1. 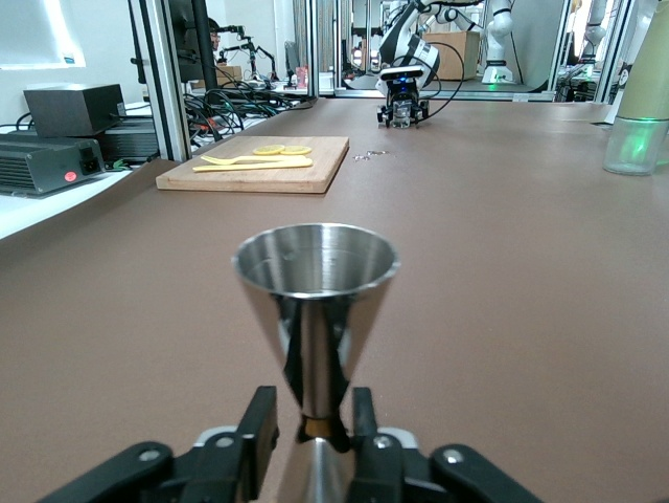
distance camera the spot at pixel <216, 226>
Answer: about 44.2 cm
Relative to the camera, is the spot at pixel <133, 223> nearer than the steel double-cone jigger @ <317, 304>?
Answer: no
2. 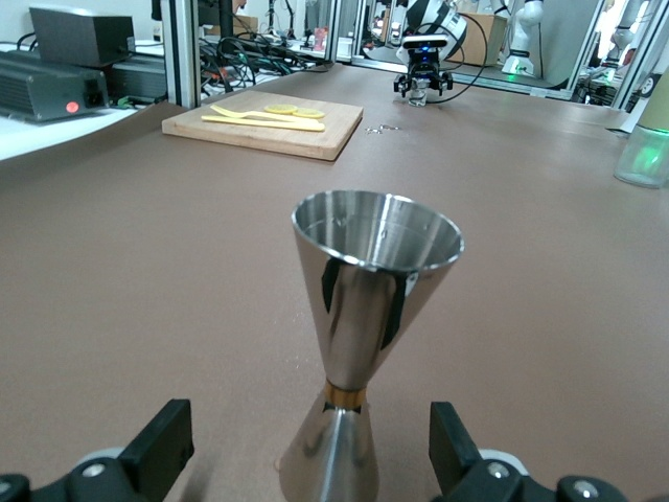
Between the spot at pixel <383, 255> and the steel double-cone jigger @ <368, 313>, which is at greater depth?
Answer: the spot at pixel <383, 255>
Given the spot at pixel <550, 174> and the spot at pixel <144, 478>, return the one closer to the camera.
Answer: the spot at pixel <144, 478>
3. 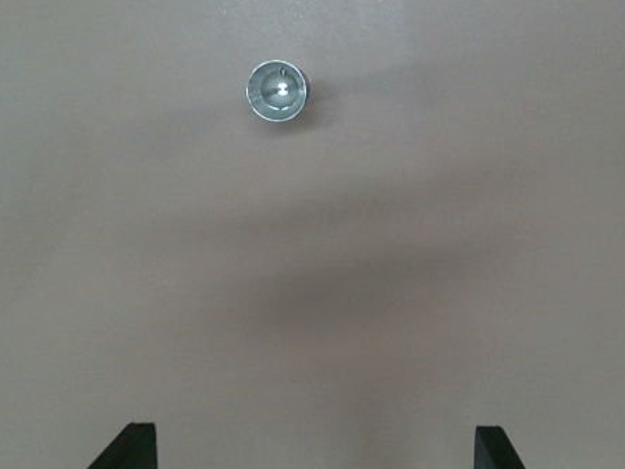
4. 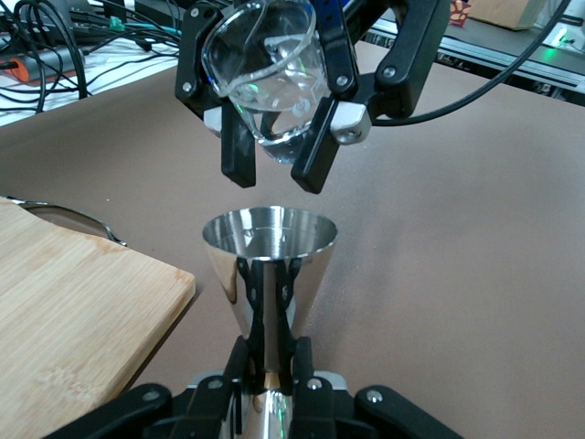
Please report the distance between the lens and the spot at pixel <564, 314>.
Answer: about 31.1 cm
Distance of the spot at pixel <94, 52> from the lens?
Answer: about 60.0 cm
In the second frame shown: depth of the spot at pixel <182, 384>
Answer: about 19.8 cm
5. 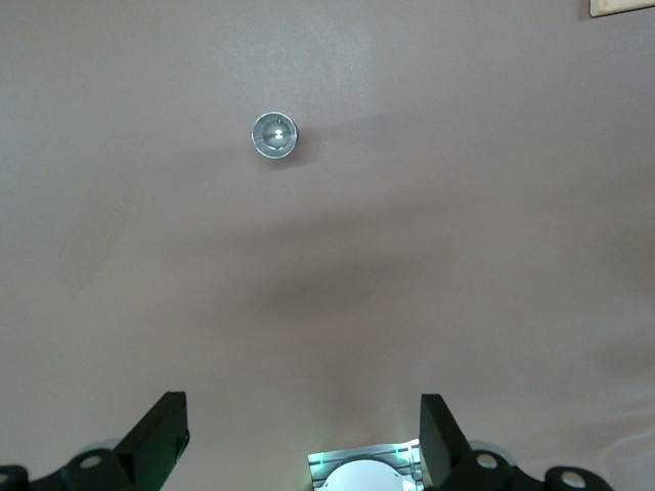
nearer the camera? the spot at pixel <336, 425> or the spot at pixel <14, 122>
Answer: the spot at pixel <14, 122>
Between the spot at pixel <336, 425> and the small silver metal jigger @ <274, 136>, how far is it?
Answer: about 48.8 cm
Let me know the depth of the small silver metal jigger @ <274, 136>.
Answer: about 50.2 cm
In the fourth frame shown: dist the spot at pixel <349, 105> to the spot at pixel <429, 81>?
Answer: about 78.9 cm
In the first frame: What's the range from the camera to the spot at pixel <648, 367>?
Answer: about 24.1 cm
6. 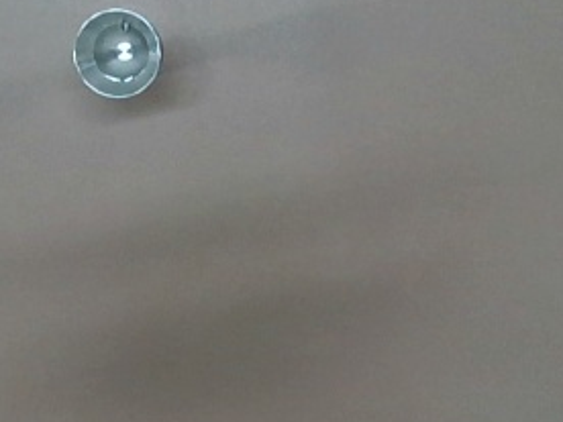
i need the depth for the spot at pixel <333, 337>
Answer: about 60.8 cm
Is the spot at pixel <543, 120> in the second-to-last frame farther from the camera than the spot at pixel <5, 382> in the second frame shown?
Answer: yes
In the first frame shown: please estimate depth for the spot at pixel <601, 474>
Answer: about 17.9 cm
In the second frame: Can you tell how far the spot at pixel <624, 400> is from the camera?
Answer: about 22.6 cm
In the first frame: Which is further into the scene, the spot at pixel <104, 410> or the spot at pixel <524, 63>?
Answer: the spot at pixel <524, 63>
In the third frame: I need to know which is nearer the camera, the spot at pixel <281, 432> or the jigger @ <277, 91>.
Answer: the jigger @ <277, 91>
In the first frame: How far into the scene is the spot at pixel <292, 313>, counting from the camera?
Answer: about 10.8 cm
